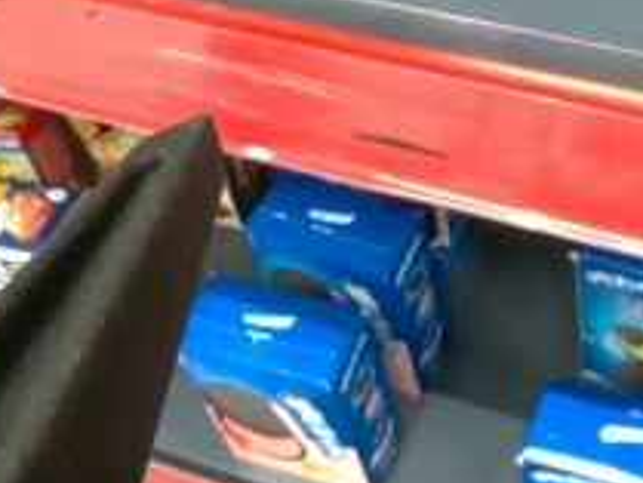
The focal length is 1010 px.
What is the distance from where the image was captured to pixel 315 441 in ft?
1.852

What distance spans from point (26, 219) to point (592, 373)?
0.323 meters

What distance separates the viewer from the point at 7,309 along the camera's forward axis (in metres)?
0.095

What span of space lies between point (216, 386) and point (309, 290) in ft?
0.224

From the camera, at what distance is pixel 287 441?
1.902 ft

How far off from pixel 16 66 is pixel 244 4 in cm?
7.8

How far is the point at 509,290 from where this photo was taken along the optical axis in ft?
2.114

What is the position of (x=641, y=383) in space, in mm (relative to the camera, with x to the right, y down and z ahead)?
(181, 81, 556)

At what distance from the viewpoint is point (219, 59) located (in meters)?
0.275

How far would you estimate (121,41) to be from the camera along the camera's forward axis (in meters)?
0.290

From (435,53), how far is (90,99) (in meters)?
0.111

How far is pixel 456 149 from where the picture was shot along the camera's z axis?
25.0 centimetres

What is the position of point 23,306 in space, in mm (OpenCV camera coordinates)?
(-25, 5, 95)

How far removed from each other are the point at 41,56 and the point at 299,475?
36.3cm

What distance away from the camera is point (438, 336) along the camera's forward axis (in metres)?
0.611

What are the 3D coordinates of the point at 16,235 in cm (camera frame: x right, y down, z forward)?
(-15.7, -0.5, 58.7)

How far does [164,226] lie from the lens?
0.354 ft

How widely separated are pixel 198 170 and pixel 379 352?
0.444 metres

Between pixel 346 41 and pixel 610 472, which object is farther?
pixel 610 472
